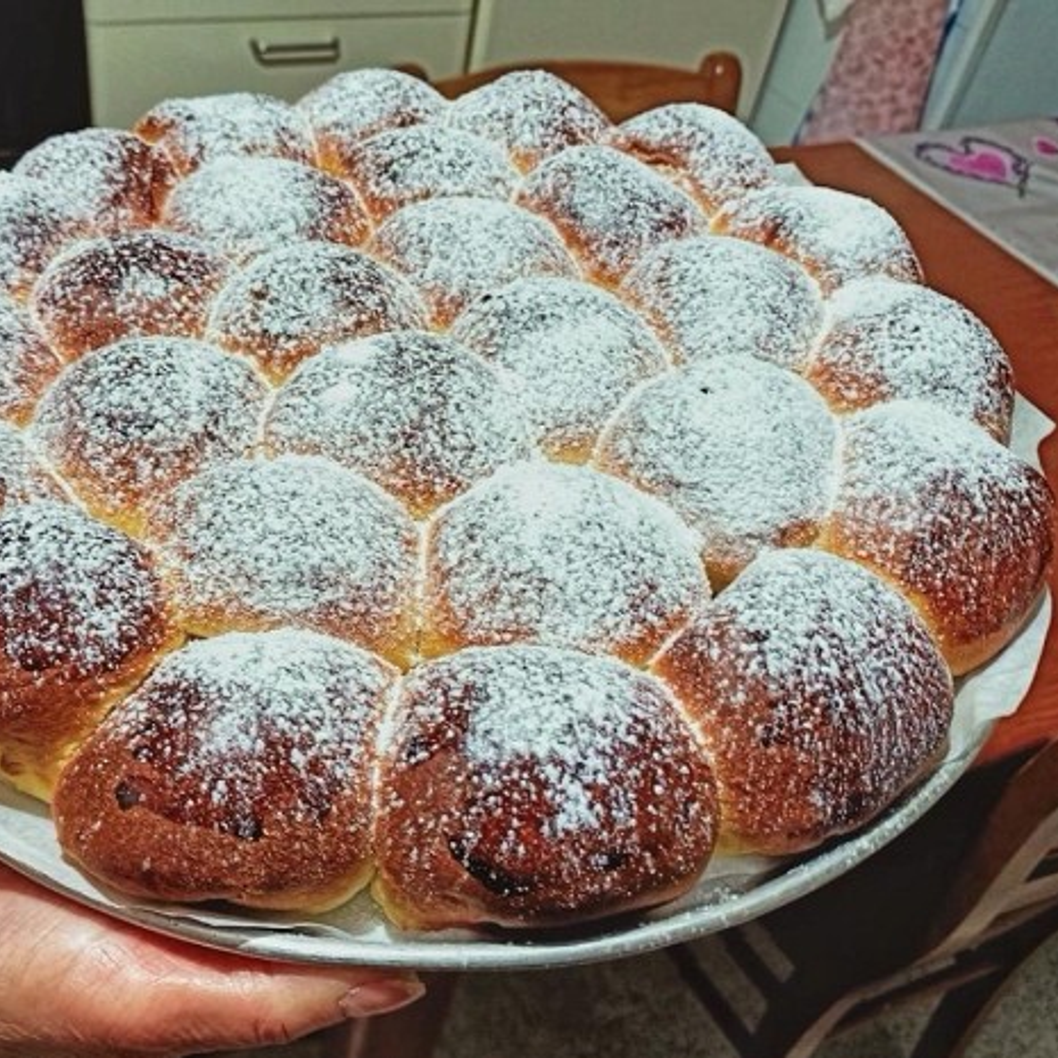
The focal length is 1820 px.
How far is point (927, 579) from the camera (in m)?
1.047
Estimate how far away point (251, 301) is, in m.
1.151
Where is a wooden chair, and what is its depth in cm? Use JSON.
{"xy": [626, 83], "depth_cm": 183.5}
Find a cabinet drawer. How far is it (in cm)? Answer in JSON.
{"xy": [255, 55], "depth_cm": 233.0}
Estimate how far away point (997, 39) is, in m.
2.461
